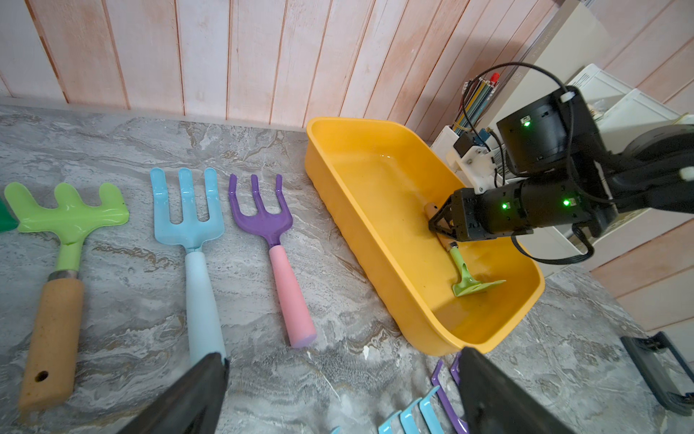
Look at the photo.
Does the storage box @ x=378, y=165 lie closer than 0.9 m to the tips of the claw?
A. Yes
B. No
A.

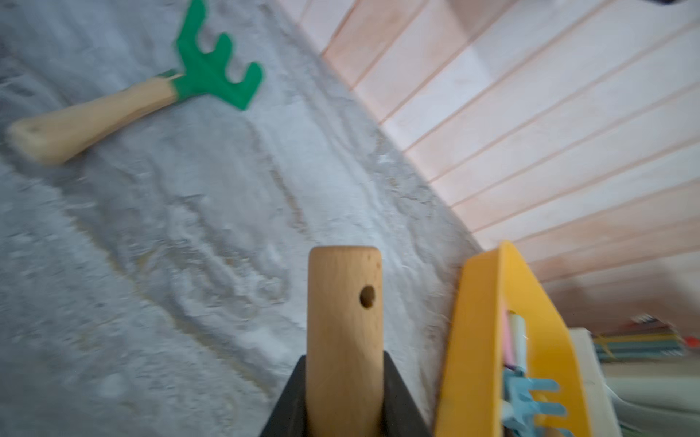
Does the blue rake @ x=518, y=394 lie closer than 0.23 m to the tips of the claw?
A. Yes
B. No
B.

